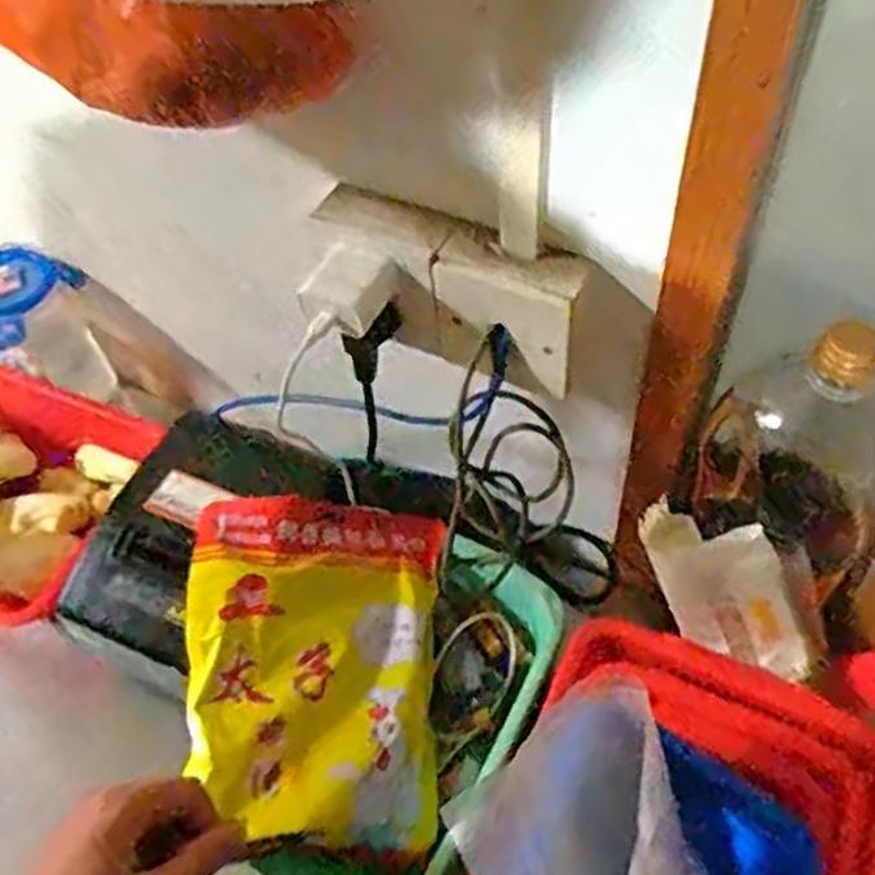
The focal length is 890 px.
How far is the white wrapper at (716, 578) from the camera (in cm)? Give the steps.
Edges: (650, 506), (808, 676)
Real size ≈ 15.1 cm
Apparent size = √((808 - 650)² + (676 - 506)²) = 232 px
Depth = focal length · real size / apparent size = 890 · 15.1 / 232 = 57.9 cm
